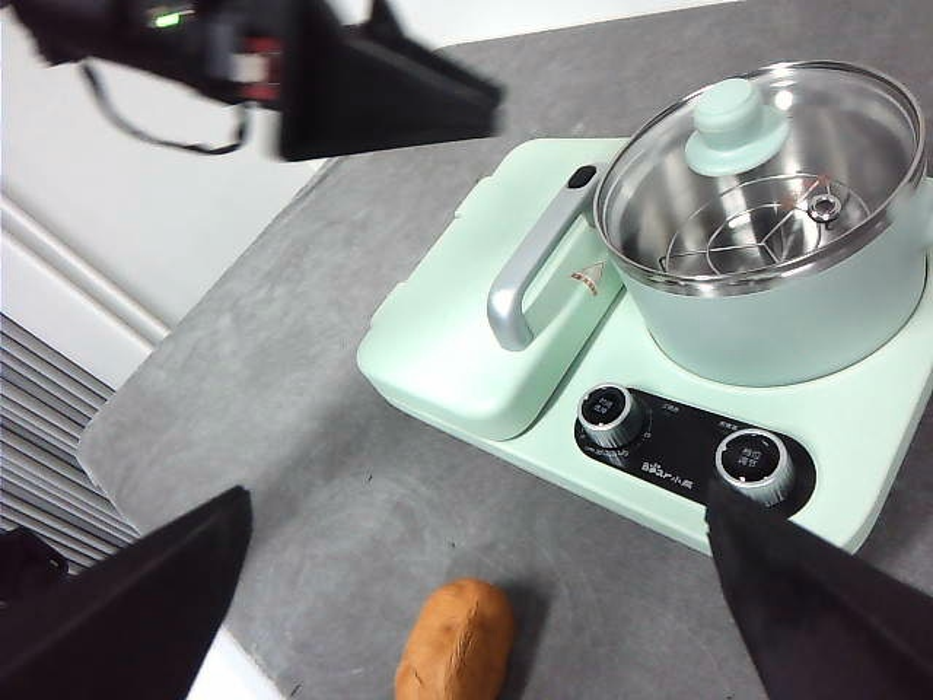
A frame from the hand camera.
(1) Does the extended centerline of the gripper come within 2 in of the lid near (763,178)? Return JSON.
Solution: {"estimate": false}
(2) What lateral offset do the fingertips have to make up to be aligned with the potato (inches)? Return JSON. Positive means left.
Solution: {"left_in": 0.5}
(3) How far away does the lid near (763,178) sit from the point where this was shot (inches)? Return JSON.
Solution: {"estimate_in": 12.7}
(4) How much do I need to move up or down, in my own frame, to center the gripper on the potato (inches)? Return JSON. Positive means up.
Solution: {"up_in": -8.4}
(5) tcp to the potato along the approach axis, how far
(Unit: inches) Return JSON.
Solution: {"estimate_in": 6.6}
